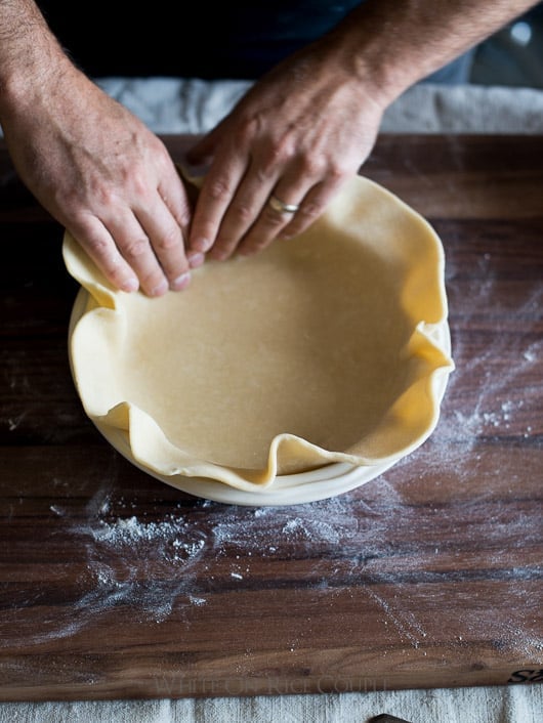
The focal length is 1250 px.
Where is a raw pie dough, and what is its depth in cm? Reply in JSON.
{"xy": [273, 352], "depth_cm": 82.7}
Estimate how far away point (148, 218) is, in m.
0.810
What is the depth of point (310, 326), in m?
0.843
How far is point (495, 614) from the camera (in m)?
0.753
